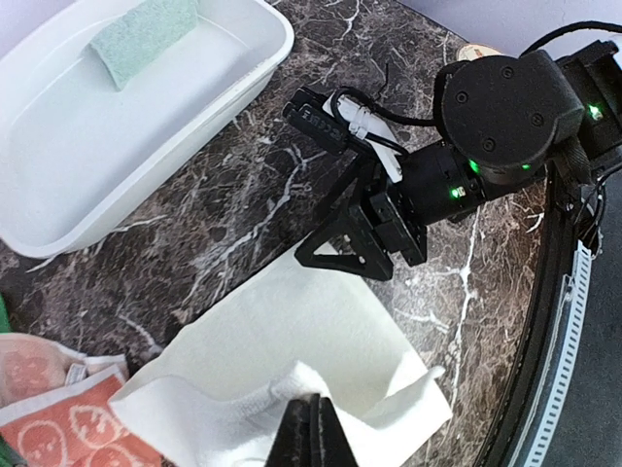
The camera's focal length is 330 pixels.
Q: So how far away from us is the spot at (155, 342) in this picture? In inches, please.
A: 10.8
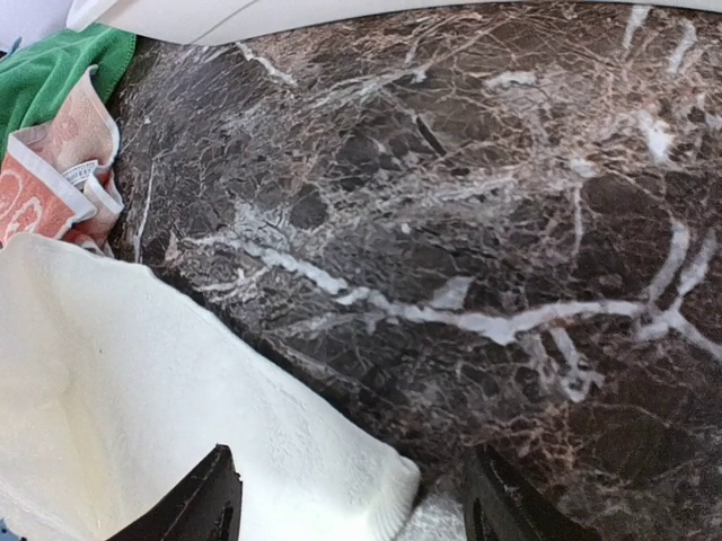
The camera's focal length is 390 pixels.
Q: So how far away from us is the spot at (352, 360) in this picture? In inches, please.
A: 4.7
